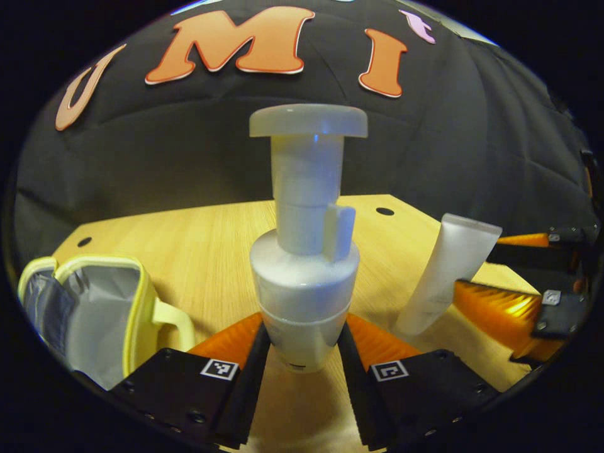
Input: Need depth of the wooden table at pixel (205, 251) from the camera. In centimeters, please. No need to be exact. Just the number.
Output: 35
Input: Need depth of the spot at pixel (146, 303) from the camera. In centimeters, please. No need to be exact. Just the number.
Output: 16
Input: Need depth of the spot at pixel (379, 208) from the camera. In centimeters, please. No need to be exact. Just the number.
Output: 57
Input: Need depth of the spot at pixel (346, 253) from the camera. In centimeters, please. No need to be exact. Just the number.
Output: 8
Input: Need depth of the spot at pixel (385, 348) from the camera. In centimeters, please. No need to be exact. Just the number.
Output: 8
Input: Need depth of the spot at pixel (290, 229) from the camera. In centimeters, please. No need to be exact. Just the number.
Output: 8
